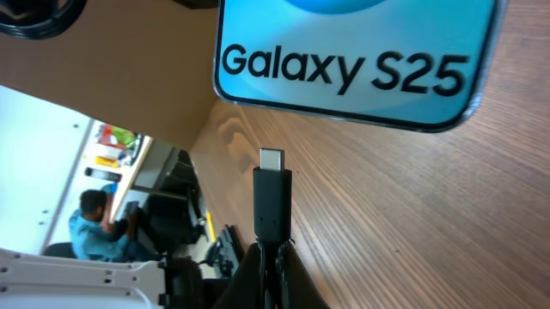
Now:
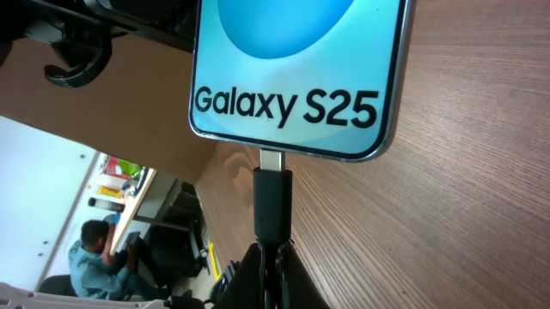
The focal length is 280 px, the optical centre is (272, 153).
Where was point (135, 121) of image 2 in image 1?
[124, 85]
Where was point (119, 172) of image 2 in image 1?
[115, 142]
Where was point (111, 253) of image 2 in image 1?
[110, 222]
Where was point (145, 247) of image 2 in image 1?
[144, 216]
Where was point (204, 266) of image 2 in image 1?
[202, 234]
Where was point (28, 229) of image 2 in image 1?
[27, 198]
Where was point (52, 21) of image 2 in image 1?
moved
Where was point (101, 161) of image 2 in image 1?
[96, 131]
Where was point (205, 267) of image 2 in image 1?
[204, 235]
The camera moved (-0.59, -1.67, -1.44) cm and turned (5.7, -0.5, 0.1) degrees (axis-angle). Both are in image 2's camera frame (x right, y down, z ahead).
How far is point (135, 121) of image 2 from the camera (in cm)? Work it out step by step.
Same point in image 1: (124, 85)
Lens distortion: small
Corrected for the turn = (124, 85) rotated by (-5.7, 0.5, -0.1) degrees = (130, 114)
Parallax in y = 114 - 121 = -7 px, too small to triangulate
Depth: about 74.1 cm
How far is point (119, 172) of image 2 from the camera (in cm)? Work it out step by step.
Same point in image 1: (115, 142)
Lens distortion: small
Corrected for the turn = (115, 142) rotated by (-5.7, 0.5, -0.1) degrees = (118, 170)
Parallax in y = 170 - 172 = -2 px, too small to triangulate
Depth: about 208.0 cm
